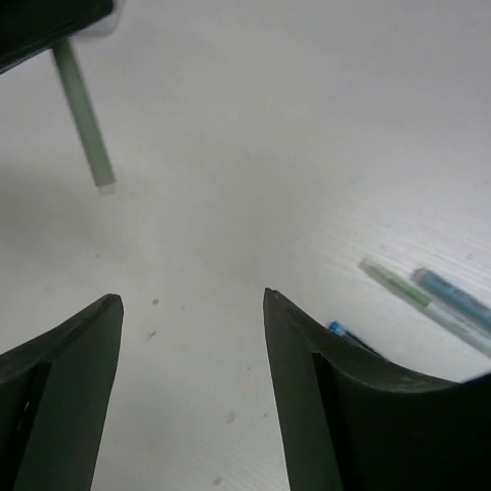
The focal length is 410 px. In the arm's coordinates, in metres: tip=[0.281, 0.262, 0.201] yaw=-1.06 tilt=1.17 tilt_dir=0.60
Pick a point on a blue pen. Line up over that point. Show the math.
Blue pen: pixel (455, 297)
Going straight down, the gripper lands at: (252, 335)
Gap right in the image: about 0.143 m
Gap up in the image: about 0.020 m
Image right, in the arm's axes = (cos(yaw), sin(yaw)) = (cos(-1.06), sin(-1.06)) = (0.489, -0.872)
Image up, in the arm's axes = (-sin(yaw), cos(yaw)) = (0.872, 0.489)
Move = gap right * image right + gap up * image up = 0.143 * (0.489, -0.872) + 0.020 * (0.872, 0.489) = (0.087, -0.115) m
Goal = tip + move = (0.281, 0.262) + (0.087, -0.115) = (0.368, 0.147) m
Distance to move = sqrt(0.087^2 + (-0.115)^2) = 0.144 m
Lined up before moving (within 0.02 m)? 0.144 >= 0.02, so no
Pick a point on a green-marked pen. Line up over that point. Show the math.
Green-marked pen: pixel (451, 321)
Going straight down, the gripper lands at: (252, 335)
Gap right in the image: about 0.139 m
Gap up in the image: about 0.004 m
Image right, in the arm's axes = (cos(yaw), sin(yaw)) = (cos(-1.06), sin(-1.06)) = (0.489, -0.872)
Image up, in the arm's axes = (-sin(yaw), cos(yaw)) = (0.872, 0.489)
Move = gap right * image right + gap up * image up = 0.139 * (0.489, -0.872) + 0.004 * (0.872, 0.489) = (0.071, -0.119) m
Goal = tip + move = (0.281, 0.262) + (0.071, -0.119) = (0.352, 0.143) m
Distance to move = sqrt(0.071^2 + (-0.119)^2) = 0.139 m
Lined up before moving (within 0.02 m)? 0.139 >= 0.02, so no
